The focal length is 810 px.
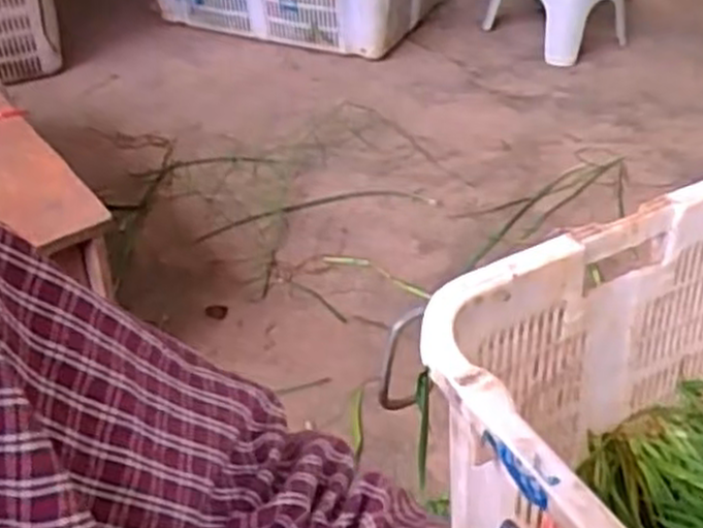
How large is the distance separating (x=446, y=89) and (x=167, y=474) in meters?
1.397

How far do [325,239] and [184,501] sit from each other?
96.5 centimetres

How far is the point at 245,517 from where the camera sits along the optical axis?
0.301 m

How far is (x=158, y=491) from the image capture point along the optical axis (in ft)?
0.912

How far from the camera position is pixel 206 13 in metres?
1.721

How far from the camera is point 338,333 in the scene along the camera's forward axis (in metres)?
1.103

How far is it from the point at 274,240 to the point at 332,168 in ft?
0.721

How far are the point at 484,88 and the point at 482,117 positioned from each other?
0.110m

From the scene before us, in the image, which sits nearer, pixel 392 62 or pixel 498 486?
pixel 498 486

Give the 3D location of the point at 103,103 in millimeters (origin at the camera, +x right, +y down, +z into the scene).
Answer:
(-483, -313, 1590)

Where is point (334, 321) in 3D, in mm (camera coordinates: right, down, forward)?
(-22, 78, 1118)

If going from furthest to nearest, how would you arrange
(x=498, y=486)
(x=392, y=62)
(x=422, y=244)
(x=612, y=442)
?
(x=392, y=62), (x=422, y=244), (x=612, y=442), (x=498, y=486)

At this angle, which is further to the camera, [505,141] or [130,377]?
[505,141]

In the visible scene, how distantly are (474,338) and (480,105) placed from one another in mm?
978

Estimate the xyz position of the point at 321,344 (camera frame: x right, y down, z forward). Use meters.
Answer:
(-0.040, 0.108, 1.108)

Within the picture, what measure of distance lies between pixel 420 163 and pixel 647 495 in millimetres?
765

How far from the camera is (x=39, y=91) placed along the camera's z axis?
156.6 cm

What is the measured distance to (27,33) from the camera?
1517mm

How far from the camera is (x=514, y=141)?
1.449 metres

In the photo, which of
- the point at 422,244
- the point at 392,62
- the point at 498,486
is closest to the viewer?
the point at 498,486

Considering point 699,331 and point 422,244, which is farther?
point 422,244

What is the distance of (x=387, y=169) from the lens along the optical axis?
1.395 metres

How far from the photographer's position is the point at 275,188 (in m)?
1.330
